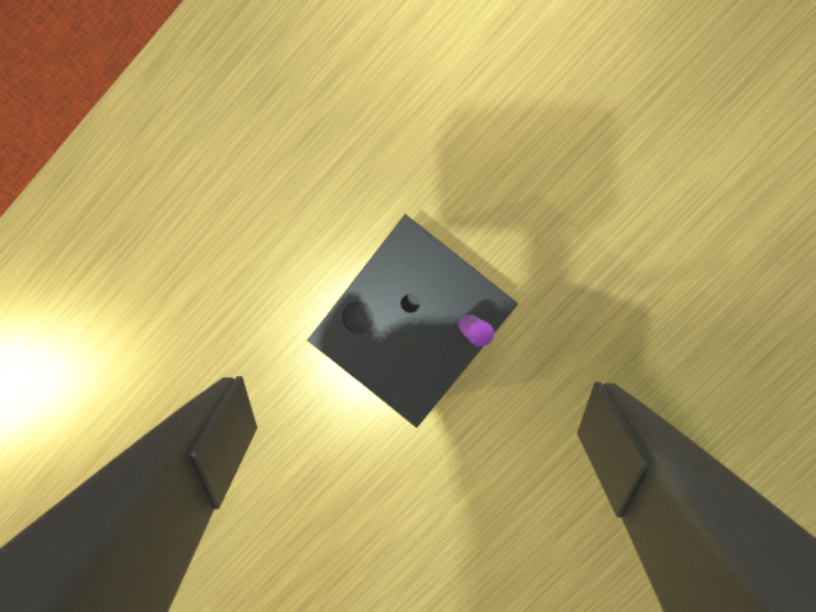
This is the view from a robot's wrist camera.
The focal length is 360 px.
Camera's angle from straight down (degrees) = 4
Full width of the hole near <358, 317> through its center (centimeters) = 1.6
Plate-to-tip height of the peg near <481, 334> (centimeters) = 3.6
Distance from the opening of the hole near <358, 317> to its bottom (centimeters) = 0.4
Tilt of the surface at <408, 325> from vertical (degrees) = 90
